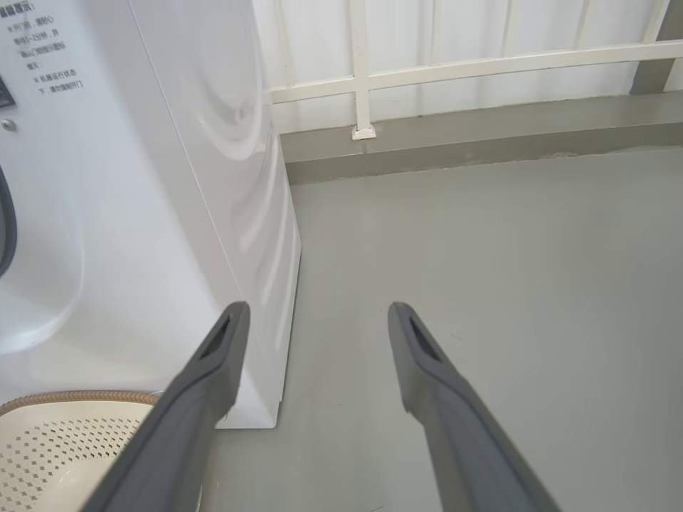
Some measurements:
Can you estimate how far the surface at (543, 287) is from the surface at (479, 44), in cm?
roughly 76.5 cm

The surface at (29, 246) is less than 65 cm from camera, true? (yes/no)
yes

Work out how far the surface at (280, 405) is from the camera's viewpoint. Answer in cm.
roughly 49.8 cm

Where along the depth axis is the surface at (391, 198), counting from the camera, in cm?
roughly 95.4 cm

For my depth test, please say which of the surface at (680, 228) and the surface at (479, 44) is the farther object.
the surface at (479, 44)

Between the surface at (376, 222) and the surface at (543, 287), which is nearer the lens?
the surface at (543, 287)

If I drew a straight line from the surface at (280, 405) to the surface at (680, 228), how long would it be, in cm?
roughly 83.5 cm

